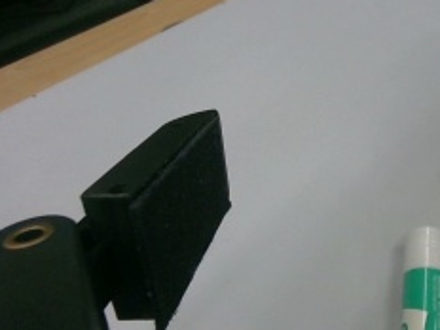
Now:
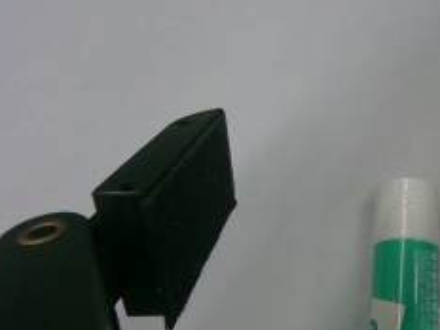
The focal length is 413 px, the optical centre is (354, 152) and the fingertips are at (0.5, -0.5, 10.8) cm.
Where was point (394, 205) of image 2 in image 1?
[419, 245]
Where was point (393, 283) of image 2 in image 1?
[419, 297]
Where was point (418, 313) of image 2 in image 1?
[436, 318]
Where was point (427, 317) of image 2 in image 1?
out of view
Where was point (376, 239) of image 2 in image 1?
[405, 269]
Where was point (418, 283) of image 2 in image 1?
[436, 298]
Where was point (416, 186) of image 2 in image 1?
[435, 232]
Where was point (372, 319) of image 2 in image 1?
[403, 323]
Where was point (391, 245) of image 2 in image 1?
[417, 272]
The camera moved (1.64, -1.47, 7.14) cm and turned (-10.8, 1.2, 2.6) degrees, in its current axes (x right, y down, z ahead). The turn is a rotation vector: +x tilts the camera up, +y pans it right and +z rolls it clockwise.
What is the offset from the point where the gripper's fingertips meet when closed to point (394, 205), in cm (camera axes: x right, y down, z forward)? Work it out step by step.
In image 1: (419, 245)
Lens distortion: small
With the camera's turn undone = (419, 245) rotated by (10.8, -1.2, -2.6) degrees = (411, 163)
Parallax in y = 163 − 205 = -42 px
Pixels from centre = 163 − 152 = 11 px
Depth = (focal length × move down − pixels from centre × move ahead) / parallax = (413 × (-1.47) − 11 × 7.14) / (-42) = (-607.11 − 78.54) / (-42) = -685.65 / (-42) = 16.3 cm
Right of the camera = (x − centre x) × depth / focal length = (394 − 354) × 16.3 / 413 = 1.6 cm
Down from the camera = (y − centre y) × depth / focal length = (205 − 152) × 16.3 / 413 = 2.1 cm
Offset = (right, down, depth) − fingertips = (1.6, 2.1, 16.3) − (0.5, -0.5, 10.8) = (1.1, 2.6, 5.5) cm
Between the fingers? no
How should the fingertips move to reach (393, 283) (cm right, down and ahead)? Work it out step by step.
In image 1: (419, 297)
Lens distortion: small
With the camera's turn undone = (419, 297) rotated by (10.8, -1.2, -2.6) degrees = (412, 211)
Parallax in y = 211 − 283 = -72 px
Pixels from centre = 211 − 152 = 59 px
Depth = (focal length × move down − pixels from centre × move ahead) / parallax = (413 × (-1.47) − 59 × 7.14) / (-72) = (-607.11 − 421.26) / (-72) = -1028.37 / (-72) = 14.3 cm
Right of the camera = (x − centre x) × depth / focal length = (393 − 354) × 14.3 / 413 = 1.4 cm
Down from the camera = (y − centre y) × depth / focal length = (283 − 152) × 14.3 / 413 = 4.5 cm
Offset = (right, down, depth) − fingertips = (1.4, 4.5, 14.3) − (0.5, -0.5, 10.8) = (0.9, 5.0, 3.5) cm
Between the fingers? no
